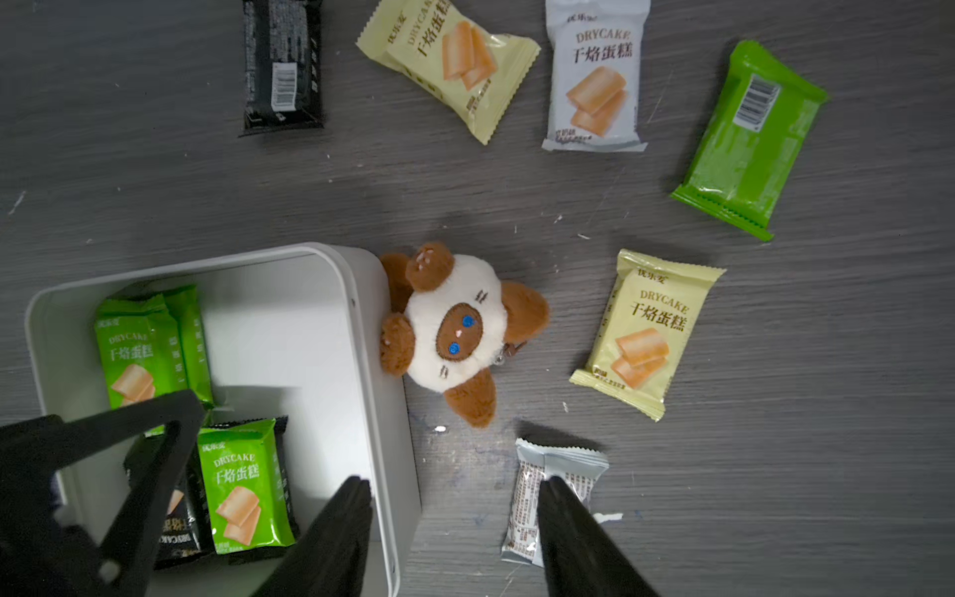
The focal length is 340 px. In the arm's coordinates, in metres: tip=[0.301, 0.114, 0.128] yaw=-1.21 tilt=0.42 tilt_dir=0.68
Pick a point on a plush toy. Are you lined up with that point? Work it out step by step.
Plush toy: pixel (462, 316)
Where the gripper would land: (489, 391)
Error right in the image ~ -0.015 m
Error up in the image ~ 0.038 m
Image right, in the arm's axes = (cos(yaw), sin(yaw)) = (cos(-1.21), sin(-1.21)) = (0.353, -0.936)
Image up, in the arm's axes = (-sin(yaw), cos(yaw)) = (0.936, 0.353)
Move = error right * image right + error up * image up = -0.015 * (0.353, -0.936) + 0.038 * (0.936, 0.353) = (0.030, 0.027) m
Goal = tip + move = (0.301, 0.114) + (0.030, 0.027) = (0.331, 0.141) m
Distance to move = sqrt(0.030**2 + 0.027**2) = 0.040 m
Lined up (within 0.02 m)? 0.040 >= 0.02, so no
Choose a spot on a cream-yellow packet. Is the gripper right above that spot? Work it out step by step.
Cream-yellow packet: pixel (658, 295)
Where the gripper would land: (489, 391)
Error right in the image ~ 0.091 m
Error up in the image ~ 0.048 m
Image right, in the arm's axes = (cos(yaw), sin(yaw)) = (cos(-1.21), sin(-1.21)) = (0.353, -0.936)
Image up, in the arm's axes = (-sin(yaw), cos(yaw)) = (0.936, 0.353)
Move = error right * image right + error up * image up = 0.091 * (0.353, -0.936) + 0.048 * (0.936, 0.353) = (0.077, -0.068) m
Goal = tip + move = (0.301, 0.114) + (0.077, -0.068) = (0.378, 0.046) m
Distance to move = sqrt(0.077**2 + (-0.068)**2) = 0.103 m
Lined up (within 0.02 m)? 0.103 >= 0.02, so no
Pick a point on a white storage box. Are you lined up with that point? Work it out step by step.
White storage box: pixel (293, 303)
Where the gripper would land: (489, 391)
Error right in the image ~ -0.131 m
Error up in the image ~ 0.040 m
Image right, in the arm's axes = (cos(yaw), sin(yaw)) = (cos(-1.21), sin(-1.21)) = (0.353, -0.936)
Image up, in the arm's axes = (-sin(yaw), cos(yaw)) = (0.936, 0.353)
Move = error right * image right + error up * image up = -0.131 * (0.353, -0.936) + 0.040 * (0.936, 0.353) = (-0.009, 0.137) m
Goal = tip + move = (0.301, 0.114) + (-0.009, 0.137) = (0.292, 0.251) m
Distance to move = sqrt((-0.009)**2 + 0.137**2) = 0.137 m
Lined up (within 0.02 m)? 0.137 >= 0.02, so no
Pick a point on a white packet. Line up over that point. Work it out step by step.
White packet: pixel (595, 32)
Where the gripper would land: (489, 391)
Error right in the image ~ 0.053 m
Error up in the image ~ 0.177 m
Image right, in the arm's axes = (cos(yaw), sin(yaw)) = (cos(-1.21), sin(-1.21)) = (0.353, -0.936)
Image up, in the arm's axes = (-sin(yaw), cos(yaw)) = (0.936, 0.353)
Move = error right * image right + error up * image up = 0.053 * (0.353, -0.936) + 0.177 * (0.936, 0.353) = (0.184, 0.013) m
Goal = tip + move = (0.301, 0.114) + (0.184, 0.013) = (0.485, 0.127) m
Distance to move = sqrt(0.184**2 + 0.013**2) = 0.184 m
Lined up before the move (within 0.02 m)? 0.184 >= 0.02, so no
